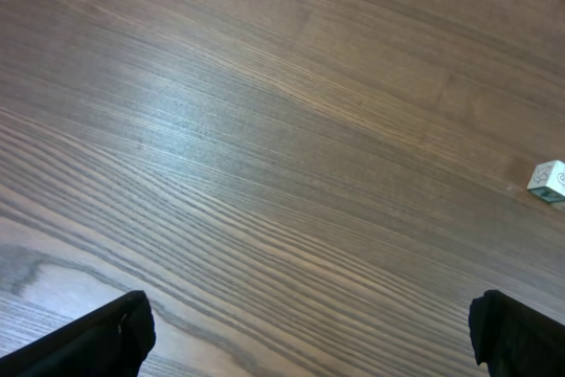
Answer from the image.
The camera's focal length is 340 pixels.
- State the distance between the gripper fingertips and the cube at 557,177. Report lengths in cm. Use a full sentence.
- The Euclidean distance from the gripper fingertips to the cube at 557,177 is 33.4 cm.
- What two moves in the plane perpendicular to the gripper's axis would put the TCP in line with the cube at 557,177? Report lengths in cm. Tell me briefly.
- You'd move 23.4 cm to the right and 6.1 cm down.
